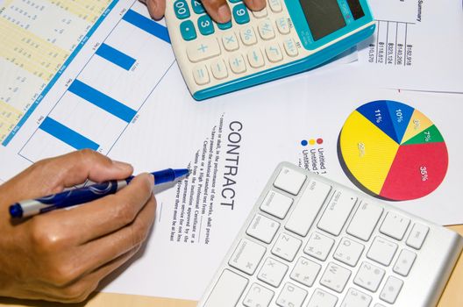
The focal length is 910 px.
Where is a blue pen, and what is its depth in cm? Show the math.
Pixel: (85, 195)
Opposite edges: (10, 212), (188, 170)
Size in the image = √((188 − 10)² + (212 − 170)²) = 183 px
Physical size ≈ 12.4 cm
Depth = focal length × physical size ÷ size in the image = 910 × 12.4 ÷ 183 = 61.7 cm
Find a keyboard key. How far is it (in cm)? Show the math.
Pixel: (306, 206)
Opposite edges: (295, 232), (316, 181)
Size in the image = √((316 − 295)² + (232 − 181)²) = 55 px
Physical size ≈ 4.0 cm
Depth = focal length × physical size ÷ size in the image = 910 × 4.0 ÷ 55 = 66.2 cm
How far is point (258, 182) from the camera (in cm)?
69.1
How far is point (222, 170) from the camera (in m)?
0.70
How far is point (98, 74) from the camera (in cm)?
74.3
